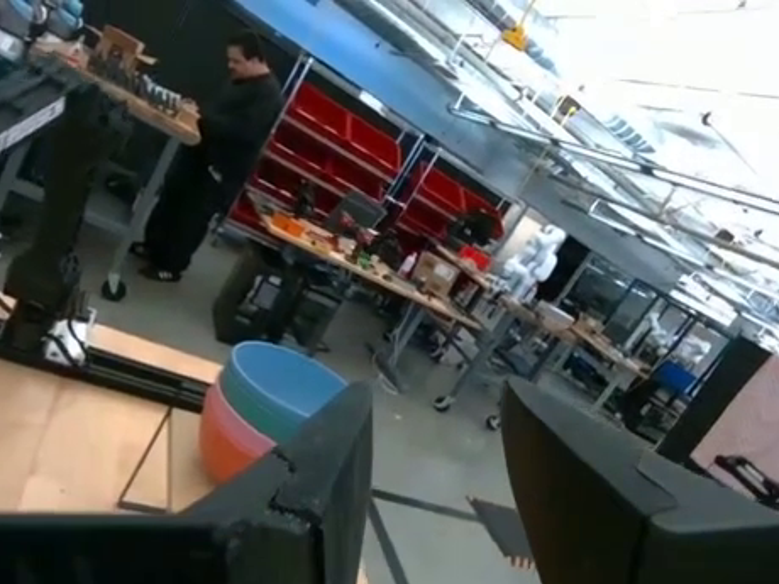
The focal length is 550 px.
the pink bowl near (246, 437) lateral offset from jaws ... 132 millimeters left
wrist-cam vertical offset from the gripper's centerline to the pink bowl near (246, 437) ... 226 millimeters down
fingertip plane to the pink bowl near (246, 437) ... 323 millimeters
